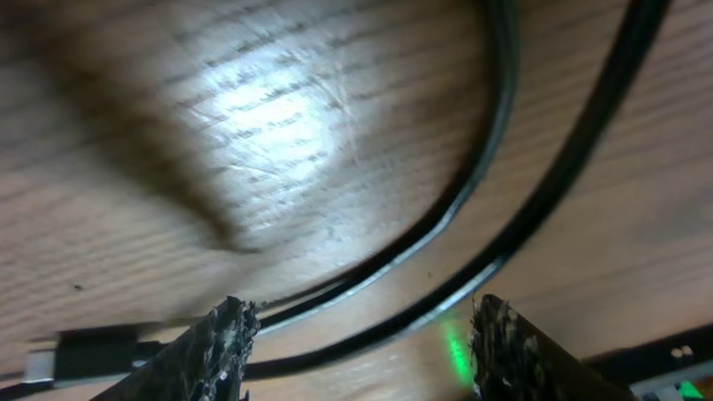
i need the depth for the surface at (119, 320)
Around 114 millimetres.
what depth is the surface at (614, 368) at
Around 285 millimetres.
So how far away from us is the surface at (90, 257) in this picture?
Around 93 millimetres.
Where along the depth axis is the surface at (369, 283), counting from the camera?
Around 128 millimetres.
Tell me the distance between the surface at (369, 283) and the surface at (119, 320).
Around 72 millimetres.
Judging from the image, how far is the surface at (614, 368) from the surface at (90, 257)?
Around 324 millimetres.
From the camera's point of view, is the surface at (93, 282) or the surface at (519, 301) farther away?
The surface at (519, 301).
